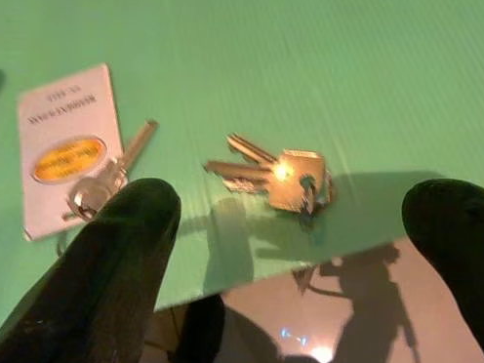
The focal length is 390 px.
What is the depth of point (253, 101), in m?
0.187
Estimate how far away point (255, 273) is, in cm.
16.2
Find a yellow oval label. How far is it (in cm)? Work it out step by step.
Position in the image: (67, 150)
Edge pixels: (33, 176), (105, 143)
Apparent size = √((105 − 33)² + (176 − 143)²) = 79 px
Physical size ≈ 3.9 cm
Distance from the camera = focal length × physical size / apparent size = 390 × 3.9 / 79 = 19.3 cm
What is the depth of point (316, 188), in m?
0.160
